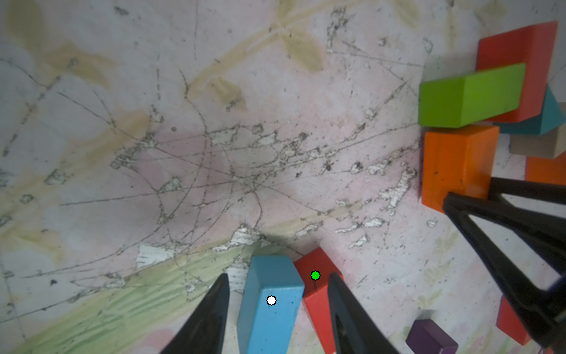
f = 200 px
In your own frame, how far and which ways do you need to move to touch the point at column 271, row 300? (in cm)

0.5 centimeters to the left, 2.4 centimeters down and 0.9 centimeters forward

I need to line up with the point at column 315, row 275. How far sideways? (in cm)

2.4 centimeters to the right

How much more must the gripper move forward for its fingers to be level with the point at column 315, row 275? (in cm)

2.7 centimeters

